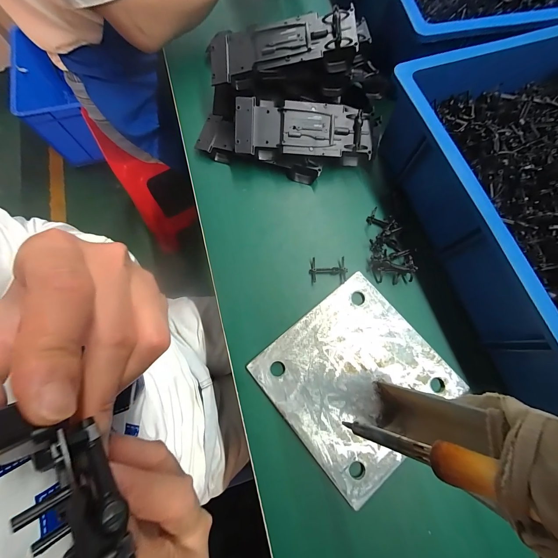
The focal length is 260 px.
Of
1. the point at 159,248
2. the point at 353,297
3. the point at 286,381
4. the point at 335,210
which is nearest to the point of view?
the point at 286,381

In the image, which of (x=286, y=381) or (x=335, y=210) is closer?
(x=286, y=381)

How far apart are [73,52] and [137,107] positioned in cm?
11.8

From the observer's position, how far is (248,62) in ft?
1.139

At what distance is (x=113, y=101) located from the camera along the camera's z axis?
53.1cm

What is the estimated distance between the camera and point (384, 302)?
0.345 meters

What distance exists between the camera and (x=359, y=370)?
1.048 feet

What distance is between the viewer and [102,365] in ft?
0.365

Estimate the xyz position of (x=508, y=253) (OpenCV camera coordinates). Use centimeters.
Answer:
(23.1, -2.5, 25.9)

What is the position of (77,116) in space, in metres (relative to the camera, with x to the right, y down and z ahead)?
(-0.793, -0.641, 1.014)

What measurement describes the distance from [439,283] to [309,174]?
24.1cm

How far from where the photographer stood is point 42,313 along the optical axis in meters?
0.086

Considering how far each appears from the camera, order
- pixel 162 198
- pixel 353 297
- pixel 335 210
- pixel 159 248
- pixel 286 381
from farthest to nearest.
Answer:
pixel 159 248, pixel 162 198, pixel 335 210, pixel 353 297, pixel 286 381

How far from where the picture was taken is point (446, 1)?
41.5 centimetres

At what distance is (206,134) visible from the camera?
1.334 ft

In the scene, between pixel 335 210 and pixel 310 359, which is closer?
pixel 310 359

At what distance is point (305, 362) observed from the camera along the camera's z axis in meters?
0.321

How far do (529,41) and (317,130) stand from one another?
11.47 inches

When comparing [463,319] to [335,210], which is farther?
[335,210]

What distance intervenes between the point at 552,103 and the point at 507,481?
491 mm

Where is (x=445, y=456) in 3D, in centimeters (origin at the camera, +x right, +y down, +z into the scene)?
(9.9, 10.5, 15.3)

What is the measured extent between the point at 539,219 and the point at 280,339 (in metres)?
0.346

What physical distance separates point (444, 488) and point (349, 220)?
1.716 feet
